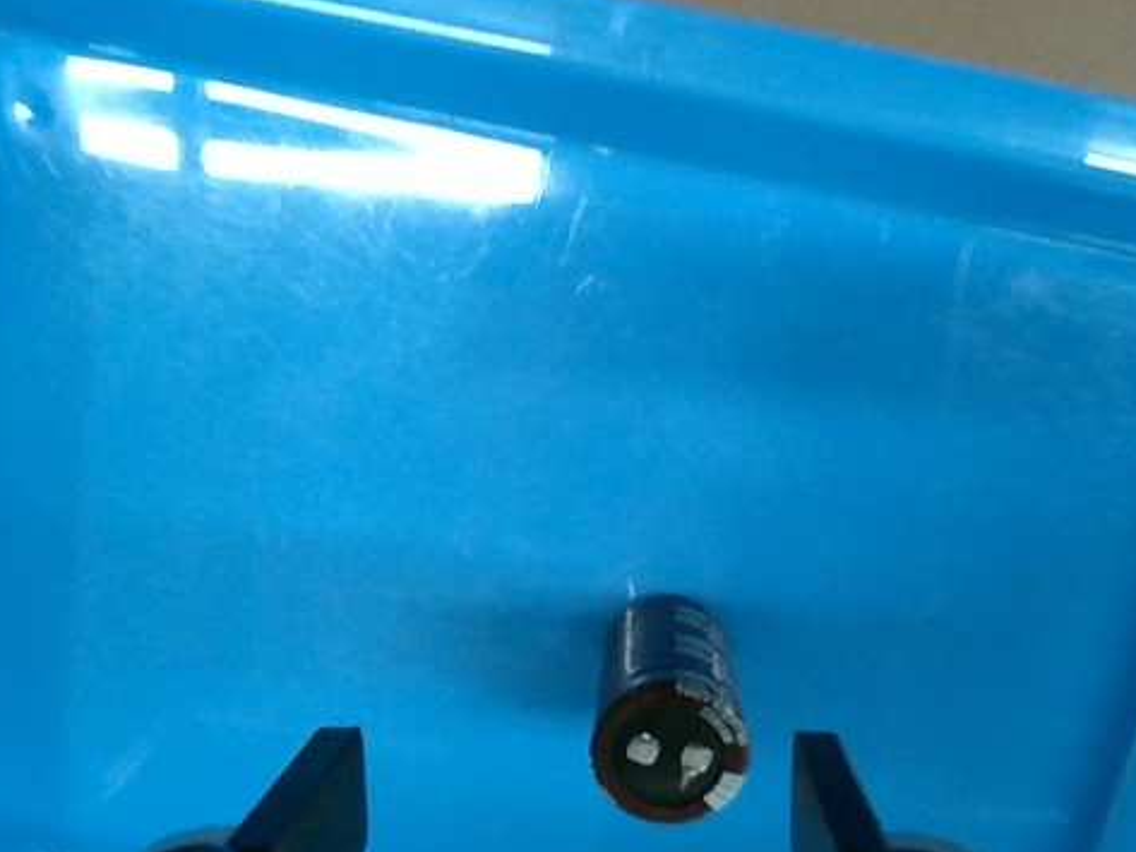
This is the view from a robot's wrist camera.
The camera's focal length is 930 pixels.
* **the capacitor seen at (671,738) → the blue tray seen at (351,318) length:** 0.112 m.
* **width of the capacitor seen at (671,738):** 0.026 m.
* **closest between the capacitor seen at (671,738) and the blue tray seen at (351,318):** The capacitor.
